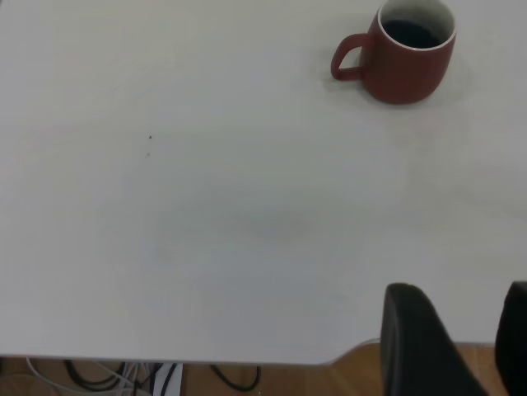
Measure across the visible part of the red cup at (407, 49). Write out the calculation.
Actual size: about 8.9 cm
Opposite edges: (369, 31), (446, 67)
Size in the image = sqrt((446 - 369)^2 + (67 - 31)^2) = 85 px
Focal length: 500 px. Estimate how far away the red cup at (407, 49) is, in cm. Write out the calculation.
Distance = focal length * actual size / size in the image = 500 * 8.9 / 85 = 52.4 cm
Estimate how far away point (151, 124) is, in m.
0.562
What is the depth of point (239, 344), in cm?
45.8
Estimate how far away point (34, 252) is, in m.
0.496
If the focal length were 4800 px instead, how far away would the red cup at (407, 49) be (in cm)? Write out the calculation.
Distance = focal length * actual size / size in the image = 4800 * 8.9 / 85 = 502.6 cm
